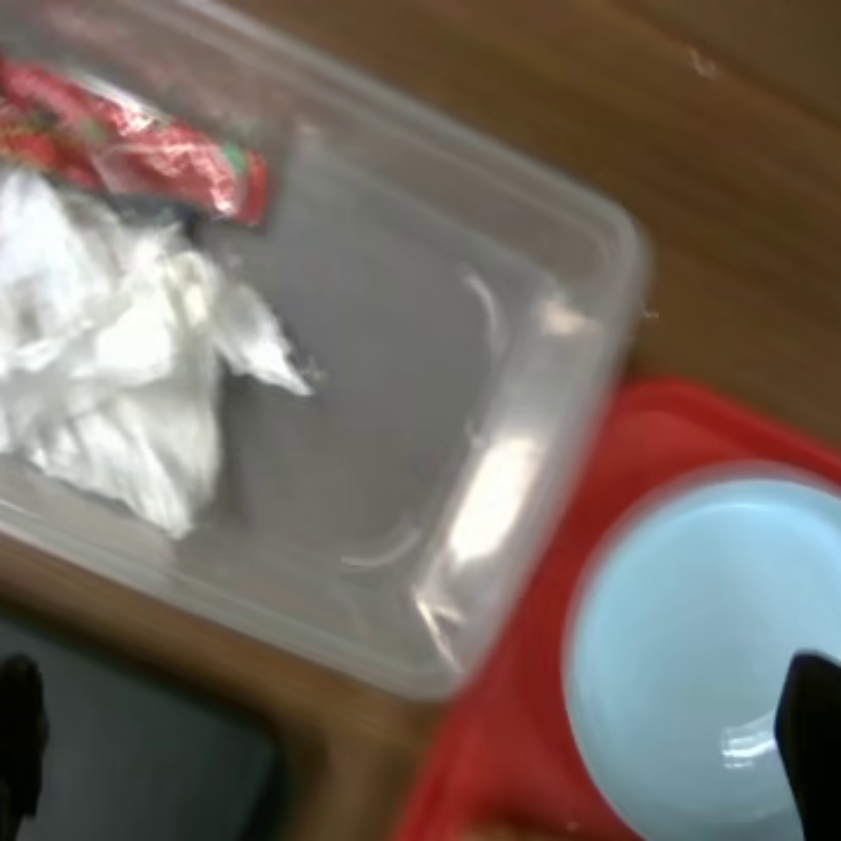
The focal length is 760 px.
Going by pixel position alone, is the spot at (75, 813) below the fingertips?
Yes.

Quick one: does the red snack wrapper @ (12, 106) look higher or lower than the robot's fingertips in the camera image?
In the camera image, the red snack wrapper @ (12, 106) appears higher than the robot's fingertips.

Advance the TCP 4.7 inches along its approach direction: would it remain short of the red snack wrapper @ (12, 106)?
yes

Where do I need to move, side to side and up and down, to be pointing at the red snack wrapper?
The move is 6.8 inches to the left and 2.1 inches up.

